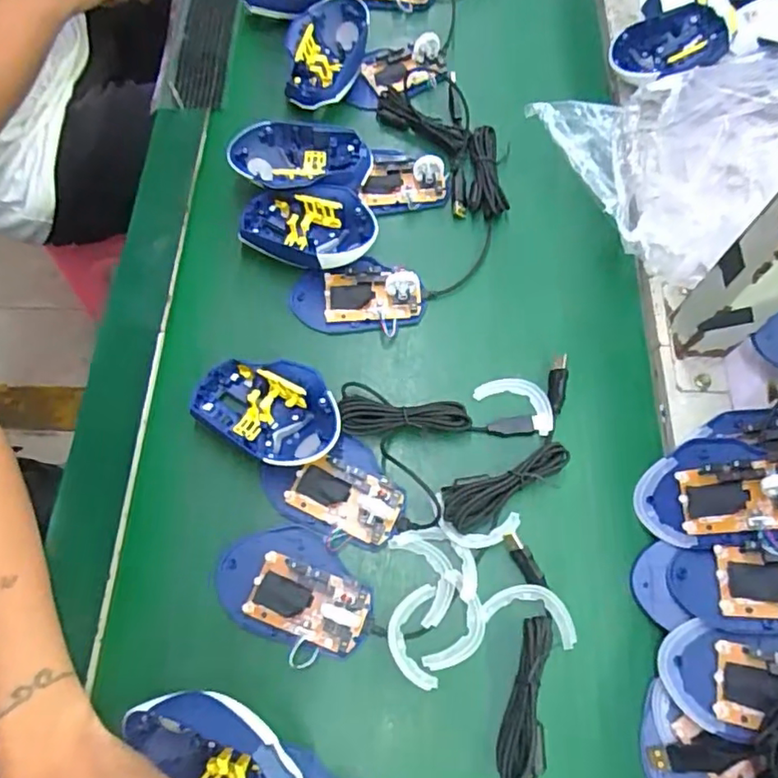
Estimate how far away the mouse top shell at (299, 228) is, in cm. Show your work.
Endpoints: (238, 228), (378, 228)
Physical span ≈ 11.8 cm
Apparent span = 378 - 238 = 140 px
Focal length ≈ 580 px
Depth = focal length * physical span / apparent span = 580 * 11.8 / 140 = 48.9 cm
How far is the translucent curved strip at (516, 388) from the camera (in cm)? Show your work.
Endpoints: (473, 398), (548, 398)
Physical span ≈ 5.9 cm
Apparent span = 548 - 473 = 75 px
Depth = focal length * physical span / apparent span = 580 * 5.9 / 75 = 45.6 cm
